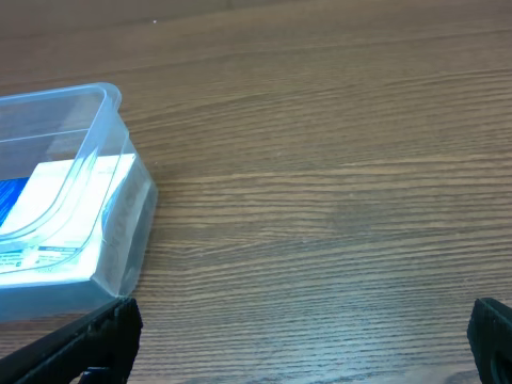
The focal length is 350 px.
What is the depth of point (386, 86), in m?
0.365
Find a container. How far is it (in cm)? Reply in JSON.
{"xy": [60, 192], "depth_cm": 22.6}
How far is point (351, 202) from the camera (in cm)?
27.2
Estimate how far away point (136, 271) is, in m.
0.250
